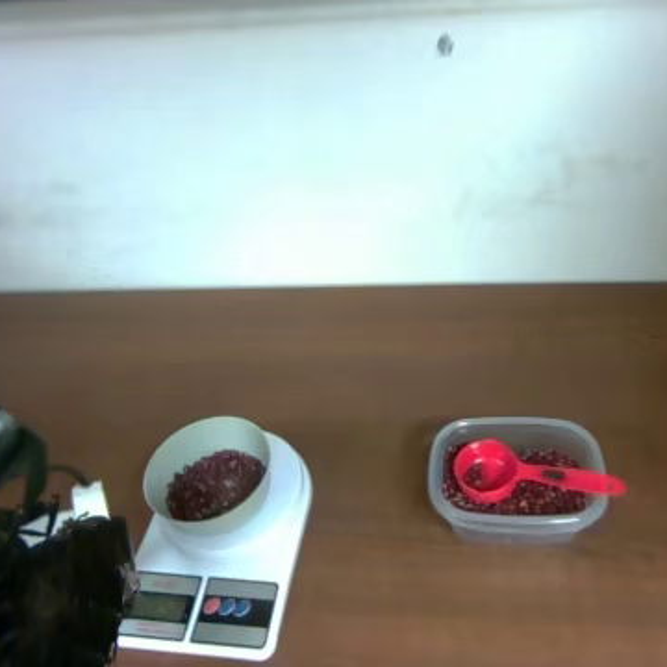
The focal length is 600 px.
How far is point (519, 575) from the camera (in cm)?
56.2
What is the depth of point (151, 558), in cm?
56.8
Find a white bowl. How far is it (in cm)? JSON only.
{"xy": [219, 434], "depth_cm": 62.0}
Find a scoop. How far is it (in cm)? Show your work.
Pixel: (490, 454)
Endpoints: (454, 471), (593, 471)
Size in pixels = 593 - 454 = 139 px
Actual size: about 12.8 cm
Distance from the camera = focal length * actual size / size in pixels = 600 * 12.8 / 139 = 55.3 cm
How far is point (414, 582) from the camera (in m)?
0.56
